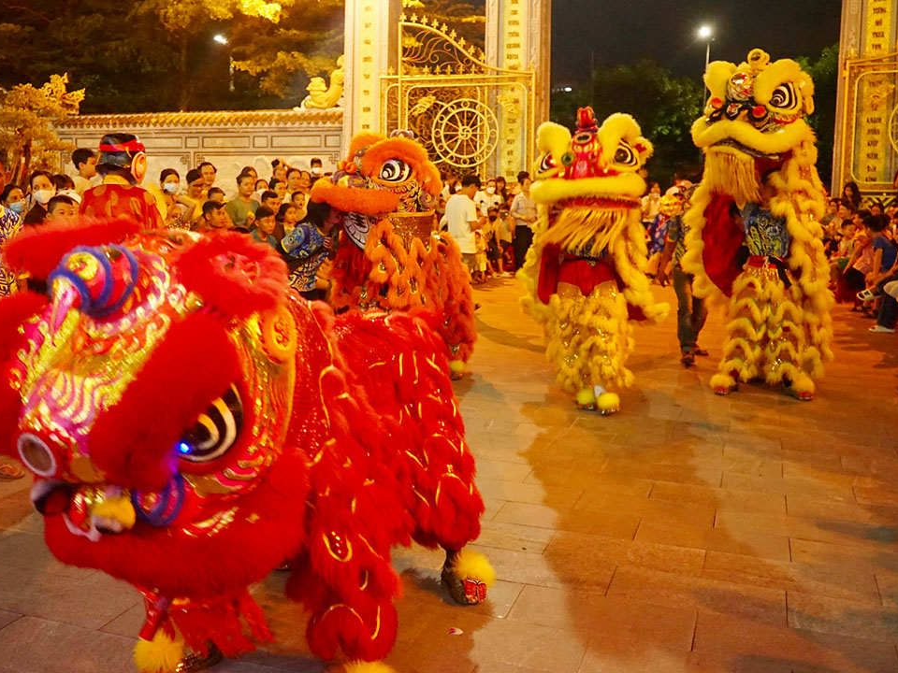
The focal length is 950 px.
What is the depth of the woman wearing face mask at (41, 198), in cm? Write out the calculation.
Edge pixels: (43, 170), (36, 225)
Actual span ≈ 38.8 cm
Span in pixels = √((43 − 36)² + (225 − 170)²) = 55 px
Depth = focal length × actual span / span in pixels = 950 × 38.8 / 55 = 670.2 cm
